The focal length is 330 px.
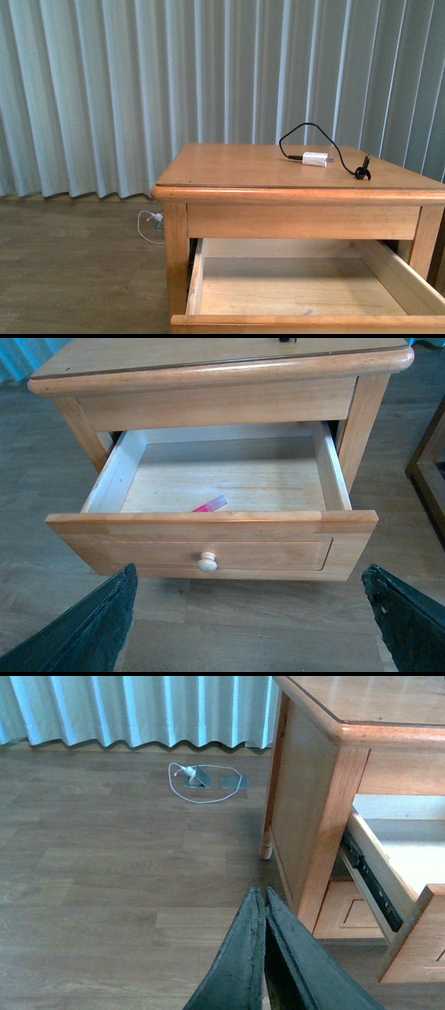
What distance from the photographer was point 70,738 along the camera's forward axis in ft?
5.231

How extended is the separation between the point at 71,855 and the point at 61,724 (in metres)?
0.914

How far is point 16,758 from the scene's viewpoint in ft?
5.027

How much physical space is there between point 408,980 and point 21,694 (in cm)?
175.3

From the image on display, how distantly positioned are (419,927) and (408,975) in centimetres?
8.6

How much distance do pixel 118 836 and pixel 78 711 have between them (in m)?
0.860

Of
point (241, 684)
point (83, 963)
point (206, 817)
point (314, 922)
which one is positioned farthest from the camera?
point (241, 684)

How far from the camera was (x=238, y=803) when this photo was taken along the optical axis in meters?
1.264

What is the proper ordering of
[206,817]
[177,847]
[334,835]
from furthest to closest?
[206,817] > [177,847] > [334,835]

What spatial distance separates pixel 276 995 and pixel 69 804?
1.279 m

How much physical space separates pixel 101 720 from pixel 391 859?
4.989ft

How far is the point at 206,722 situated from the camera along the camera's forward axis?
1604mm

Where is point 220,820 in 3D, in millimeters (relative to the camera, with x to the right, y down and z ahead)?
(-9, -78, 1151)

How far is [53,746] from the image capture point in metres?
1.660

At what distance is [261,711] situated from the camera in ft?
5.107

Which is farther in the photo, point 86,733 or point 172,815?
point 86,733

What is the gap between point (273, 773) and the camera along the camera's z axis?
2.569 ft

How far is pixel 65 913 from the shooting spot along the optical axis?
0.788 metres

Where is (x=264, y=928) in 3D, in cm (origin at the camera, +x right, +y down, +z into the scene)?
(1.1, 2.1, 8.1)

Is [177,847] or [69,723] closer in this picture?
[177,847]

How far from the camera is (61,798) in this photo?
123.2cm

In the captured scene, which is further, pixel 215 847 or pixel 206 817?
pixel 206 817

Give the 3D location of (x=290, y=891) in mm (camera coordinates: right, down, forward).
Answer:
(136, 96, 655)
